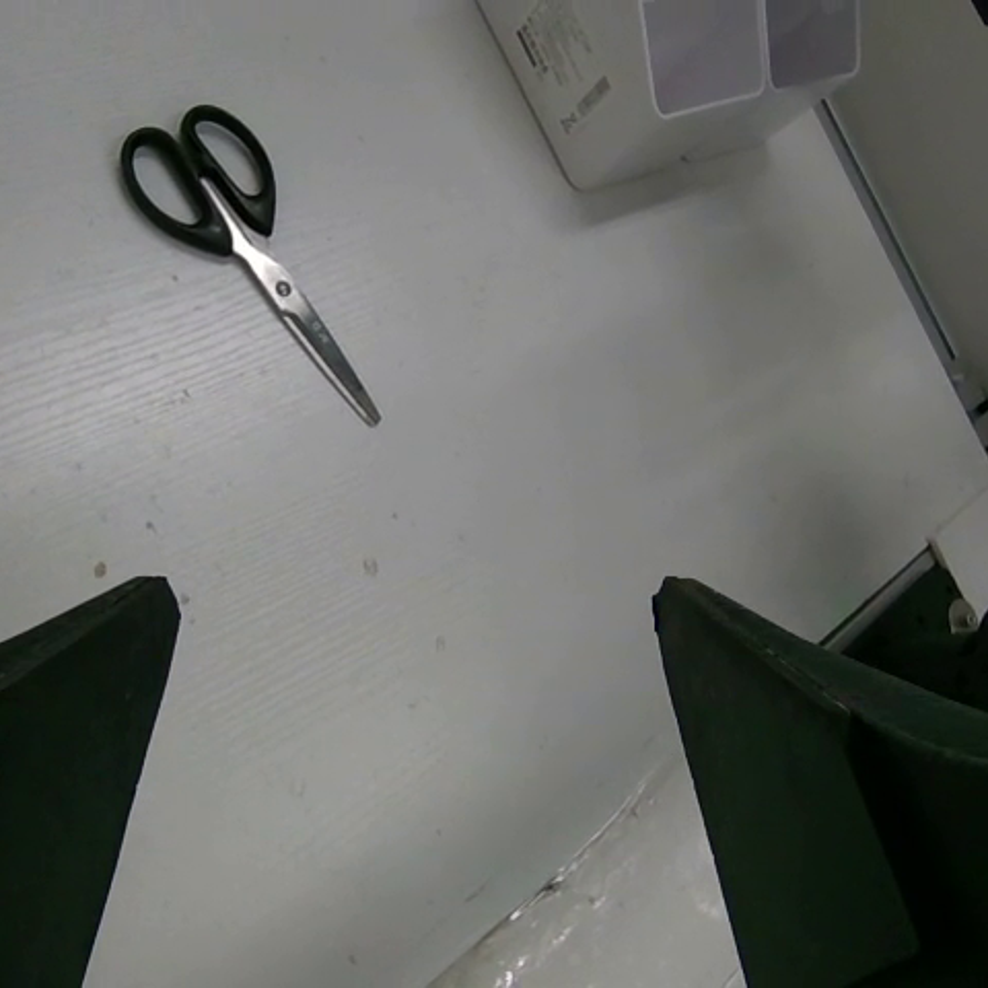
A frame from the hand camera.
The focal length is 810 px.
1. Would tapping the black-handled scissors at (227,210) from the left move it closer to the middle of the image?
yes
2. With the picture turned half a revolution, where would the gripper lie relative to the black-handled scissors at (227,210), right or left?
left
